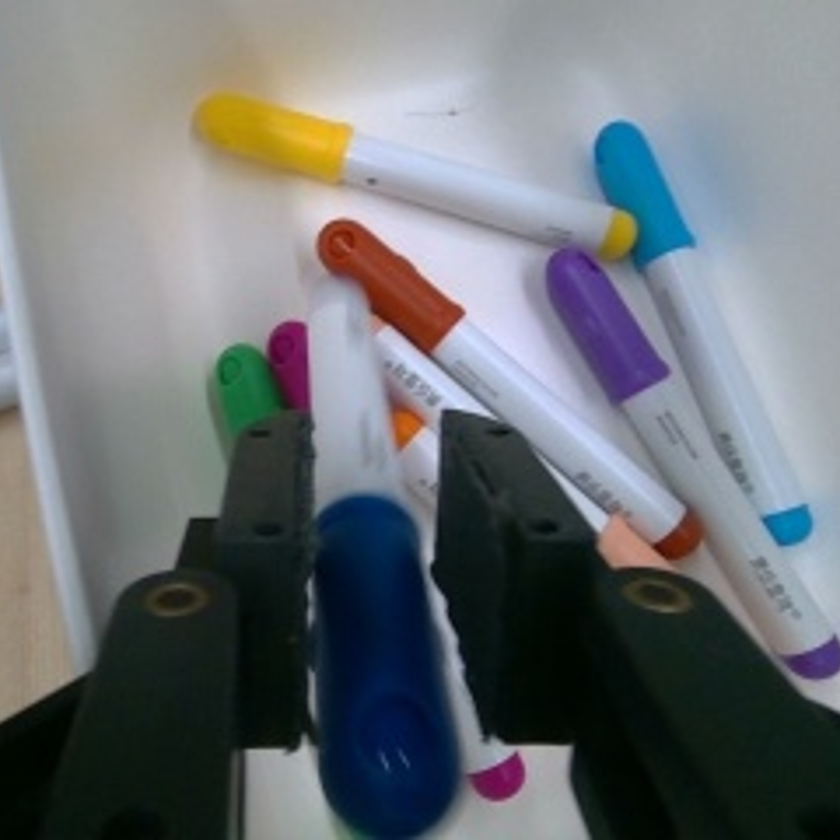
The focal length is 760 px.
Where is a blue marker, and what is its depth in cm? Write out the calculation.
Location: (628, 169)
Edge pixels: (610, 128), (793, 544)
Apparent size = sqrt((793 - 610)^2 + (544 - 128)^2) = 454 px
Real size: about 13.3 cm
Depth = focal length * real size / apparent size = 760 * 13.3 / 454 = 22.3 cm
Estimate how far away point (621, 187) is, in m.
0.230
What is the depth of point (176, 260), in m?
0.226
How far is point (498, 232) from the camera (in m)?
0.239
